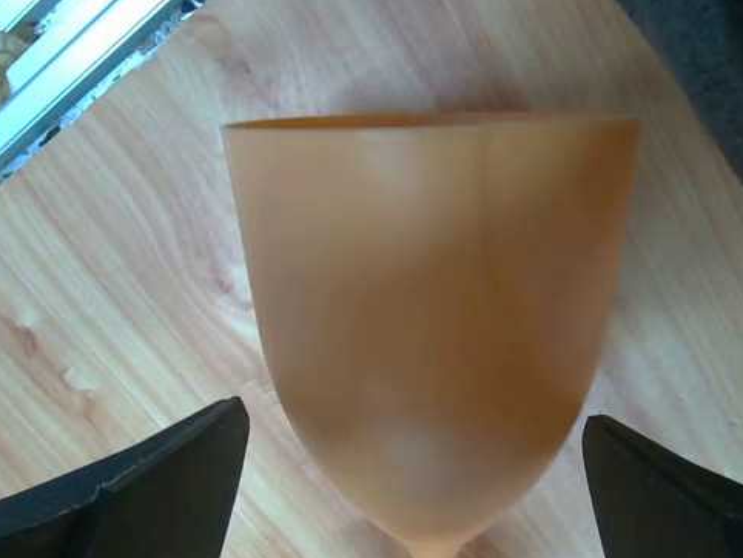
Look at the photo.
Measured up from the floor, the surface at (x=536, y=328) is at 2.6 inches.
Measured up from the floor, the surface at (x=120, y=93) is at 0.0 inches.
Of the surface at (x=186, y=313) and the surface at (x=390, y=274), the surface at (x=390, y=274) is higher.
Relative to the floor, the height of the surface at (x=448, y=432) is 2.8 inches.
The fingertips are 1.7 inches off the floor.
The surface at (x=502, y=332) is 2.8 inches above the floor.
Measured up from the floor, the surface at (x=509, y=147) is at 2.9 inches.
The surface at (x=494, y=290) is 2.8 inches above the floor.
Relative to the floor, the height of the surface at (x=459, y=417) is 2.8 inches.
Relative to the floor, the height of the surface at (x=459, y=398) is 2.8 inches.
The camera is 6.9 inches above the floor.
